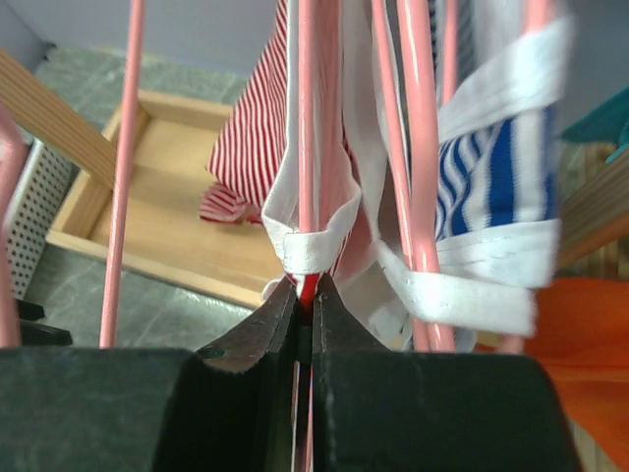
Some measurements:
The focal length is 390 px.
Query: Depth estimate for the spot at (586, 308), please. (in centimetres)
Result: 23.1 cm.
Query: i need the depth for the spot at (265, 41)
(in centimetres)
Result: 52.2 cm.
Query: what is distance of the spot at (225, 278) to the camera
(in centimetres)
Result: 47.4 cm.
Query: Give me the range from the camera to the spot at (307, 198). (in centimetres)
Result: 12.7 cm.
